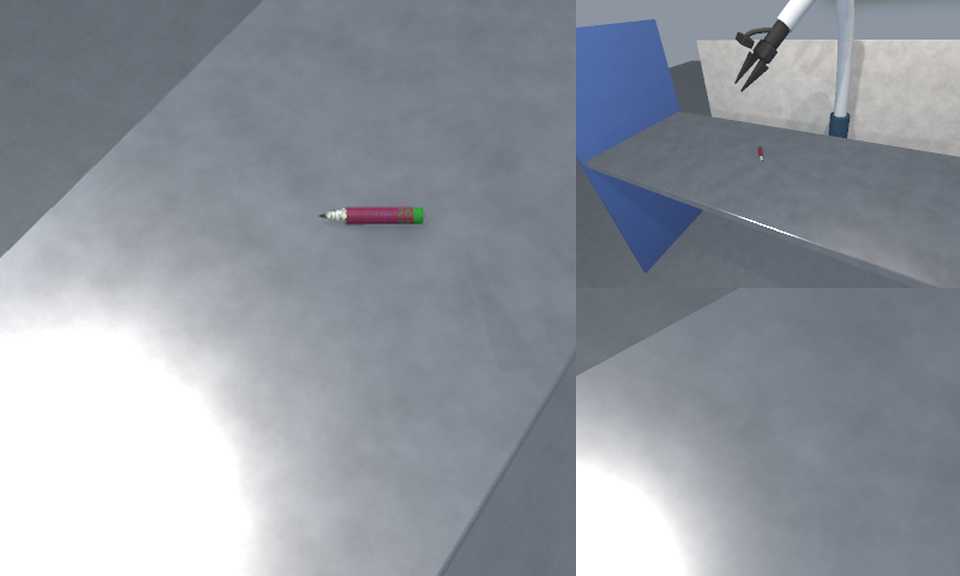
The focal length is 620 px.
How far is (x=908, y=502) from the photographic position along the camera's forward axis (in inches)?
17.21

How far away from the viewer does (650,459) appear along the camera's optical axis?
43.6cm

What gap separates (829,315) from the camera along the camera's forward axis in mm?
525

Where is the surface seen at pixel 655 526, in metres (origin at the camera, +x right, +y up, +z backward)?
(-0.075, -0.063, -0.410)

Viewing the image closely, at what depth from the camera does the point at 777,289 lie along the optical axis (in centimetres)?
53.4

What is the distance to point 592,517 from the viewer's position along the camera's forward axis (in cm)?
40.9

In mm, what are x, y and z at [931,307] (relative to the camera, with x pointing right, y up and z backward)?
(143, 108, -543)

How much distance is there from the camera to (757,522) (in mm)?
418

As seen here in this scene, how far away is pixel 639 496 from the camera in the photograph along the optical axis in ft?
1.378

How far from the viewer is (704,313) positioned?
0.512 m

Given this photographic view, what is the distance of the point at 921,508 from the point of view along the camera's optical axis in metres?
0.435
